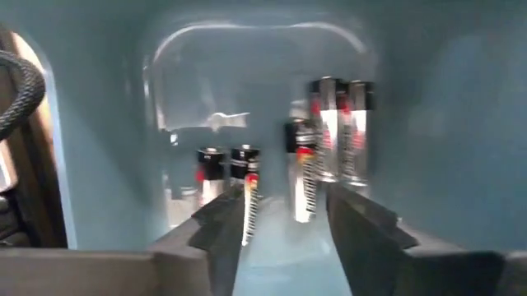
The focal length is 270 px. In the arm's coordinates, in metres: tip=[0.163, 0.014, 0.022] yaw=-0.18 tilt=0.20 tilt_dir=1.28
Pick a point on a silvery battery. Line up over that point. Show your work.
Silvery battery: at (300, 139)
Spot straight below the gripper: (282, 175)
Error right in the picture ≈ 0.008 m
Error up in the picture ≈ 0.021 m
Picture right, in the arm's axes = (cos(yaw), sin(yaw)) = (cos(-0.18), sin(-0.18)) = (0.984, -0.179)
Picture up, in the arm's axes = (-sin(yaw), cos(yaw)) = (0.179, 0.984)
Move = error right × picture right + error up × picture up = 0.008 × (0.984, -0.179) + 0.021 × (0.179, 0.984) = (0.012, 0.019) m
New position = tip + move = (0.163, 0.014) + (0.012, 0.019) = (0.175, 0.033) m
Distance to move = √(0.012² + 0.019²) = 0.022 m
Lined up before moving (within 0.02 m)? 0.022 ≥ 0.02, so no
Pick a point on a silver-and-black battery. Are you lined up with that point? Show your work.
Silver-and-black battery: at (211, 156)
Spot straight below the gripper: (282, 175)
Error right in the picture ≈ -0.037 m
Error up in the picture ≈ 0.012 m
Picture right, in the arm's axes = (cos(yaw), sin(yaw)) = (cos(-0.18), sin(-0.18)) = (0.984, -0.179)
Picture up, in the arm's axes = (-sin(yaw), cos(yaw)) = (0.179, 0.984)
Move = error right × picture right + error up × picture up = -0.037 × (0.984, -0.179) + 0.012 × (0.179, 0.984) = (-0.034, 0.018) m
New position = tip + move = (0.163, 0.014) + (-0.034, 0.018) = (0.129, 0.032) m
Distance to move = √((-0.034)² + 0.018²) = 0.038 m
Lined up (within 0.02 m)? 0.038 ≥ 0.02, so no
